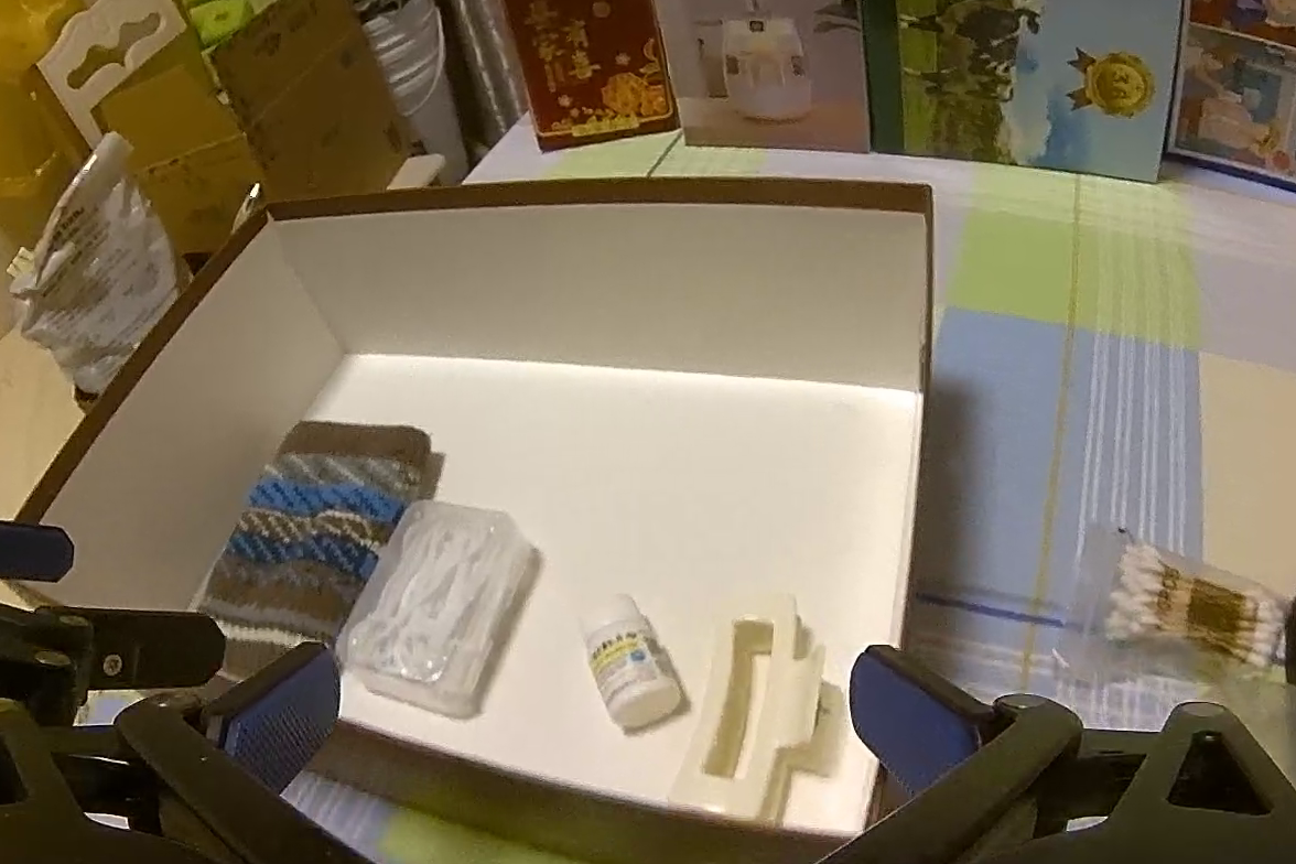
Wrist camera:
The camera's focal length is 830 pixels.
**need width of the small white bottle**
Best guess: 0.029 m.

**Next: overall length of the small white bottle.**
It measures roughly 0.048 m.

**Compare the cream hair clip with the knitted striped pouch: which one is closer to the camera?**
That would be the cream hair clip.

**How far into the scene is the small white bottle, counting from the camera?**
The depth is 0.294 m.

